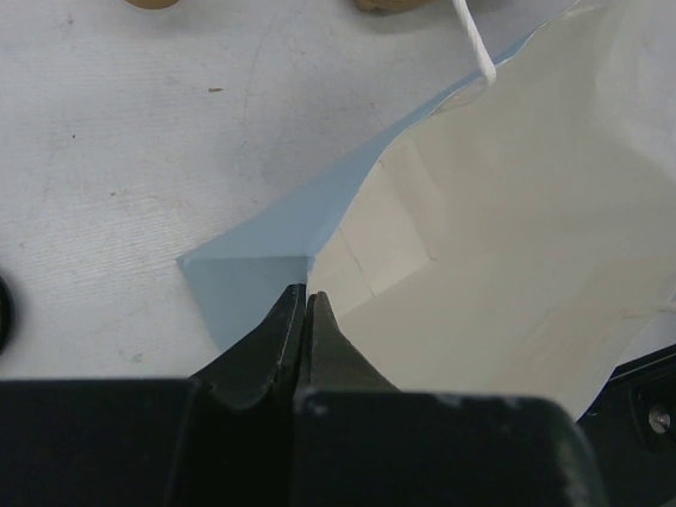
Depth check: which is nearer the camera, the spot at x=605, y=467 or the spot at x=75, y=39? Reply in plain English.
Of the spot at x=605, y=467 and the spot at x=75, y=39, the lower depth value goes to the spot at x=75, y=39.
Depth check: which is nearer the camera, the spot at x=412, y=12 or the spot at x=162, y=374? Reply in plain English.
Of the spot at x=412, y=12 and the spot at x=162, y=374, the lower depth value goes to the spot at x=162, y=374.
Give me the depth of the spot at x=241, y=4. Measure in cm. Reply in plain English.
The distance from the camera to the spot at x=241, y=4 is 41cm.
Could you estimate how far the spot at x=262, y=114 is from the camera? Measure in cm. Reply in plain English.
The distance from the camera to the spot at x=262, y=114 is 41cm.
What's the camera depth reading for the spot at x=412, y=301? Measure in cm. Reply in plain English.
The distance between the lens and the spot at x=412, y=301 is 41cm.
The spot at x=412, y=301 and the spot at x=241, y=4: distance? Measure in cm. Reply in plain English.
The spot at x=412, y=301 and the spot at x=241, y=4 are 31cm apart.
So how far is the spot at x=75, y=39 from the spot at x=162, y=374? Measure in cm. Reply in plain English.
From the spot at x=75, y=39 to the spot at x=162, y=374 it is 28cm.
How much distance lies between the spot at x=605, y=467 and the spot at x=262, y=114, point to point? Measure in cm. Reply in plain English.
Going straight from the spot at x=605, y=467 to the spot at x=262, y=114 covers 49cm.
